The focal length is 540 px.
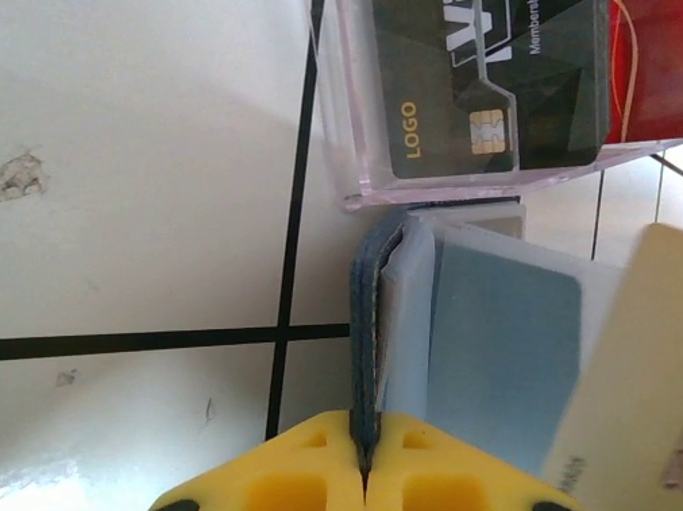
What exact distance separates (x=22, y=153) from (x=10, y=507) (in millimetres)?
65

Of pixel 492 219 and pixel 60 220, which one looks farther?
pixel 492 219

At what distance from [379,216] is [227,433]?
0.074m

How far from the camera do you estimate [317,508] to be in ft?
0.240

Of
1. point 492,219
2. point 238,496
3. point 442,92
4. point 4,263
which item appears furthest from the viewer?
point 492,219

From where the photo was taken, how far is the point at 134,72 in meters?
0.107

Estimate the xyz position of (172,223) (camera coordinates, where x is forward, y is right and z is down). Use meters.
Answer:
(0.116, -0.036, -0.007)

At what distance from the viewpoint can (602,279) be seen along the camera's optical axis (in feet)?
0.386

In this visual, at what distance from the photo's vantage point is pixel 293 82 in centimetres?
13.4

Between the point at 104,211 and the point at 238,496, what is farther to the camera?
the point at 104,211

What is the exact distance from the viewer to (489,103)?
5.45 inches

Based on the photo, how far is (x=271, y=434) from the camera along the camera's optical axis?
0.141 meters

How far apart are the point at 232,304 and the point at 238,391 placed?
0.022 m

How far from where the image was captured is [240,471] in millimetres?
72

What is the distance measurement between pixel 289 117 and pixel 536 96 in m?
0.063

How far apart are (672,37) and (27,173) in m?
0.166

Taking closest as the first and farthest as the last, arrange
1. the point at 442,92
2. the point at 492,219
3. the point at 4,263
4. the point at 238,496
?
the point at 238,496
the point at 4,263
the point at 442,92
the point at 492,219

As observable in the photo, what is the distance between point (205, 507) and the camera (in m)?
0.064

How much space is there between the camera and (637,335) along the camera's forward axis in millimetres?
108

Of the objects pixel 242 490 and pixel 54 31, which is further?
pixel 54 31

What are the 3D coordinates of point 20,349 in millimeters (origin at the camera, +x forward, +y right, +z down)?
(99, -58, 17)

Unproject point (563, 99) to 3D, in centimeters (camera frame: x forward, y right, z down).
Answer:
(13.2, 5.6, -4.0)

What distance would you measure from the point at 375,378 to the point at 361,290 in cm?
1.4
